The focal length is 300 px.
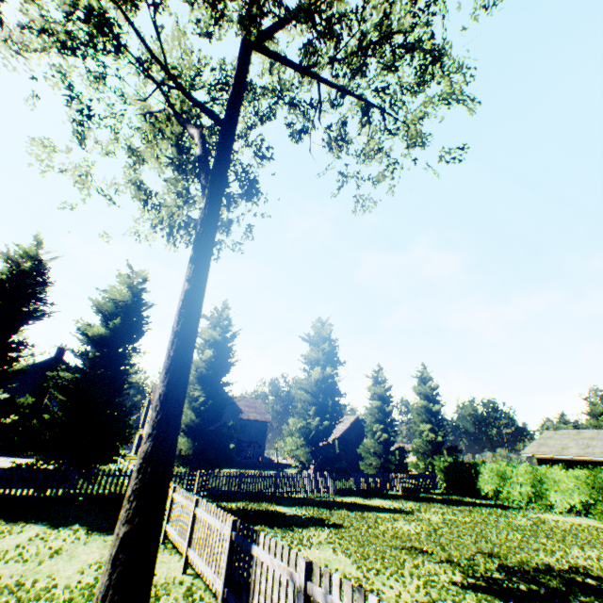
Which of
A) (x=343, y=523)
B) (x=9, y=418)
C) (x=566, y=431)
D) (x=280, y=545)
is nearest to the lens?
(x=280, y=545)

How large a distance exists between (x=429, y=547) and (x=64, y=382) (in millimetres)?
17675

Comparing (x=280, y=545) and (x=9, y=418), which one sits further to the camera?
(x=9, y=418)

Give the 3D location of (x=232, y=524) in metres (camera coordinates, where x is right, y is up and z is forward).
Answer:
(-1.30, -4.18, 5.65)

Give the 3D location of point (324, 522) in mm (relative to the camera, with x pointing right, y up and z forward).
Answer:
(976, -9343, 12750)

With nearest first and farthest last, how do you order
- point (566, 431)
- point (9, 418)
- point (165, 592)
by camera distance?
point (165, 592)
point (9, 418)
point (566, 431)

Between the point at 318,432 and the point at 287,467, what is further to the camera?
the point at 287,467

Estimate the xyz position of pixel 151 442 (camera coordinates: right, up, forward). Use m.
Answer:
(-2.91, -2.72, 5.83)

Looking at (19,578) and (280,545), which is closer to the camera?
(280,545)

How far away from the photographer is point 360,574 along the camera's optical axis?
25.3 feet

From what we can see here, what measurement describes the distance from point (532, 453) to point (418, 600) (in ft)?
80.5

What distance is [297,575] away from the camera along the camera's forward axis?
154 inches

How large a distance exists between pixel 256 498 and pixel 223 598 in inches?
514

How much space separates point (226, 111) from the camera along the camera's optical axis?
27.7ft

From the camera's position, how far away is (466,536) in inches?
471

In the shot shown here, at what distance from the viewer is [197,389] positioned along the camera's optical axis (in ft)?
66.9

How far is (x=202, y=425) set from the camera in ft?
62.2

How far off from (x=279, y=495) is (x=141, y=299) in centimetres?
1486

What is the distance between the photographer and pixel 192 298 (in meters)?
7.07

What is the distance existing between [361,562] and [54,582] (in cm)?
720

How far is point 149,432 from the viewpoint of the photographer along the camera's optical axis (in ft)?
19.5

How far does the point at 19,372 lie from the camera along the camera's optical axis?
1518 cm

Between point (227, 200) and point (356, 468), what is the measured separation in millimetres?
42326
